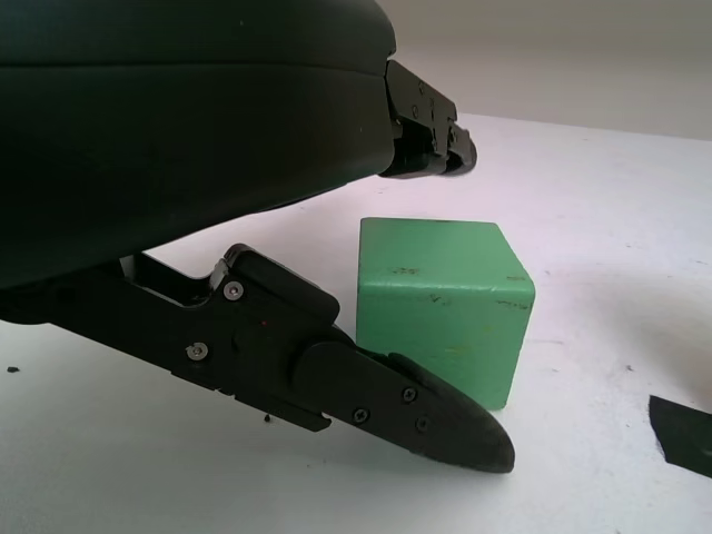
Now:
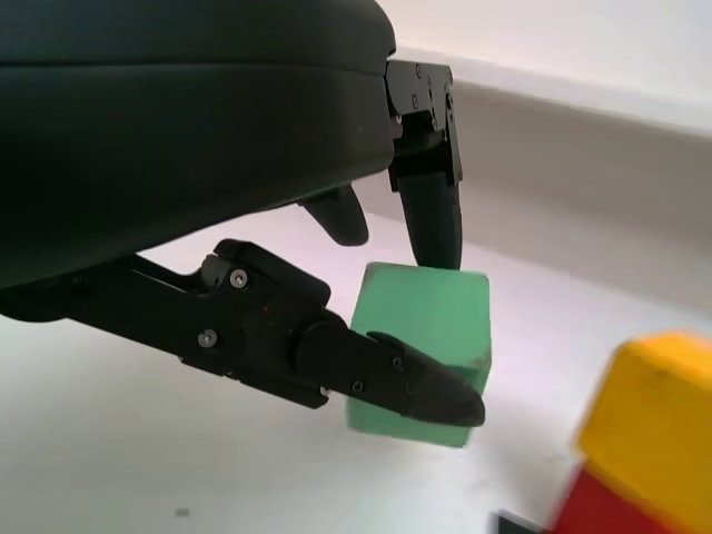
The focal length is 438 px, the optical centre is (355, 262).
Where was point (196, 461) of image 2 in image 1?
hidden
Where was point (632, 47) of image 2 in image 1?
out of view
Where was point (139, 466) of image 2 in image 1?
hidden
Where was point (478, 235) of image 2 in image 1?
[580, 115]
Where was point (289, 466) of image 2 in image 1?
hidden
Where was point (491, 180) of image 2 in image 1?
[592, 43]
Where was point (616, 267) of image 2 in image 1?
out of view
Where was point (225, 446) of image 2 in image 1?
hidden
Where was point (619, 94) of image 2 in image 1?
out of view
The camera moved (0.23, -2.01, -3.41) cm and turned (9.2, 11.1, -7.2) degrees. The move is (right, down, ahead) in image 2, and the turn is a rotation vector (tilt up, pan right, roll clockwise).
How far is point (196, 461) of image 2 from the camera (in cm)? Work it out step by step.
Match in image 1: hidden, so can't triangulate
Estimated depth ≈ 18.8 cm
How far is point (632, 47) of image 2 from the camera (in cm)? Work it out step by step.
Match in image 1: out of view, so can't triangulate
Estimated depth ≈ 48.0 cm
